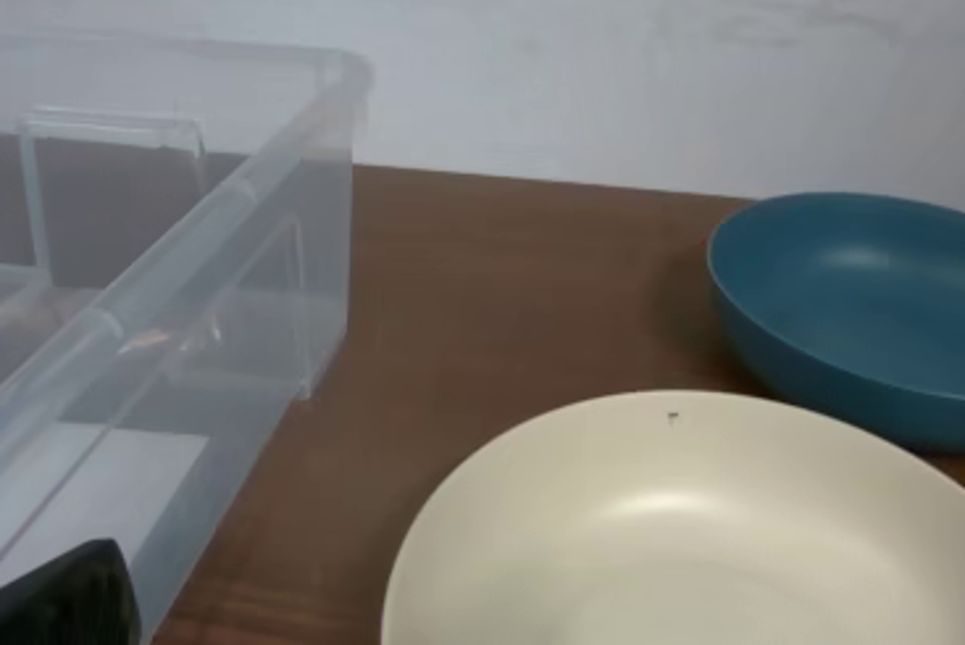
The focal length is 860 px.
Q1. Under 0.5 m from my fingertips to the plate located at x=690, y=580?
A1. Yes

